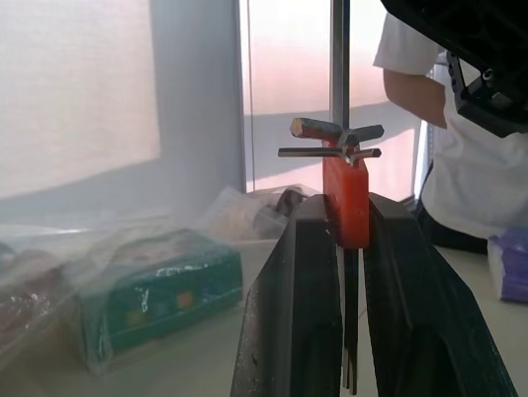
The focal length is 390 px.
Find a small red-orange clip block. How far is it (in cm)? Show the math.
Location: (345, 182)
Edge pixels: (345, 161), (347, 247)
Size in the image = √((347 − 345)² + (247 − 161)²) = 86 px
True size ≈ 1.8 cm
Depth = focal length × true size ÷ size in the image = 390 × 1.8 ÷ 86 = 8.2 cm
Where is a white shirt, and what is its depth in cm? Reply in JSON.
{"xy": [490, 183], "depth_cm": 61.7}
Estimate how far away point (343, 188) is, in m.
0.081
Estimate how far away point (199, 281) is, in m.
0.447
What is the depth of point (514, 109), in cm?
15.6
